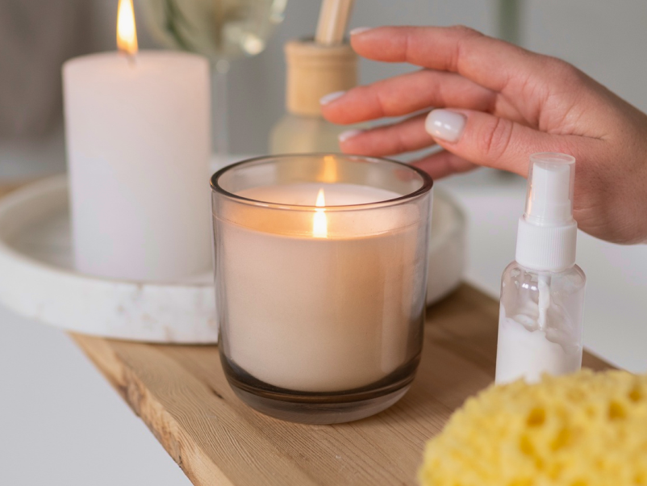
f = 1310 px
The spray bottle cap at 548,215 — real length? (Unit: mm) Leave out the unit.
40
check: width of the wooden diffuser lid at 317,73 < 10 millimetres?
nope
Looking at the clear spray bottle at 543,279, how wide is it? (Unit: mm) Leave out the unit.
28
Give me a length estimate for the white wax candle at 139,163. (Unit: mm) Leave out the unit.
101
